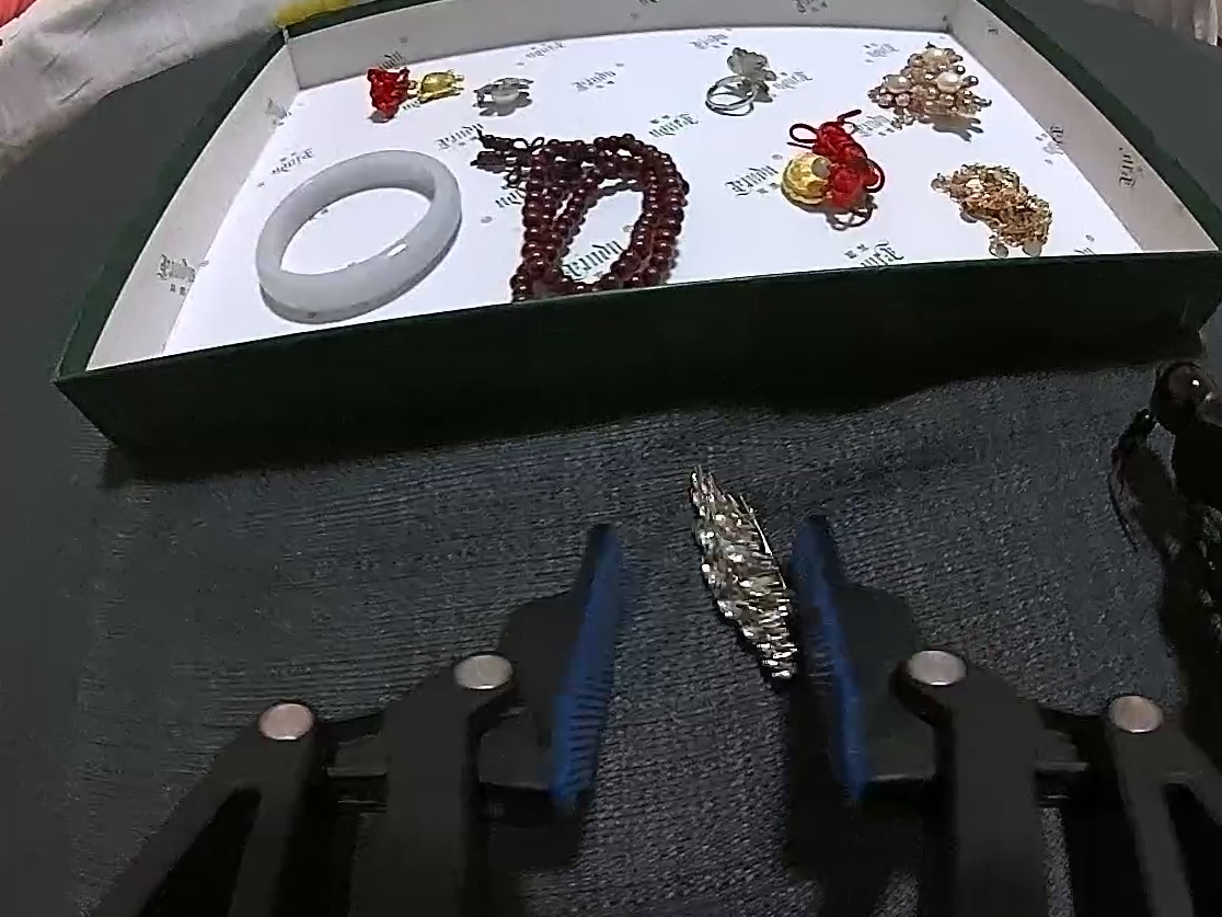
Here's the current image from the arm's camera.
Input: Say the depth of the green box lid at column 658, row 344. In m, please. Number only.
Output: 0.134
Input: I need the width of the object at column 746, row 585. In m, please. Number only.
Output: 0.014
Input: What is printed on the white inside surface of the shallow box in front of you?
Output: repeated dark lettering
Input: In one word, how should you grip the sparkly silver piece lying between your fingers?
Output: Gently
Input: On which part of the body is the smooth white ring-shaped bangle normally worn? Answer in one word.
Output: Wrist
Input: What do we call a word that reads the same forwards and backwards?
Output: A word that reads the same in both directions is called a palindrome.
